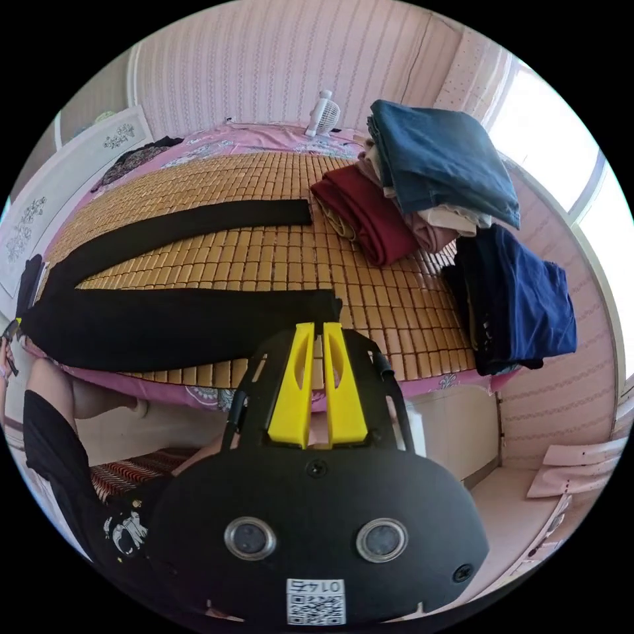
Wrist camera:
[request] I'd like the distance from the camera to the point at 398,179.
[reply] Around 0.233 m.
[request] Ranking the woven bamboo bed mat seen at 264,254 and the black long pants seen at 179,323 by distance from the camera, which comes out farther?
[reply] The woven bamboo bed mat.
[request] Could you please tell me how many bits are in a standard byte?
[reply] Eight
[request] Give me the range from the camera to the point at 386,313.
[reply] Around 0.321 m.
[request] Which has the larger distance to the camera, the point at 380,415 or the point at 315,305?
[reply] The point at 315,305.
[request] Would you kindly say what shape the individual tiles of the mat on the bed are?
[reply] Small rectangles
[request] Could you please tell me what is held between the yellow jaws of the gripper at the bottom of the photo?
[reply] Nothing visible
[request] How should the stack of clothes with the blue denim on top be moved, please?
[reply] Support it from underneath, keeping it level
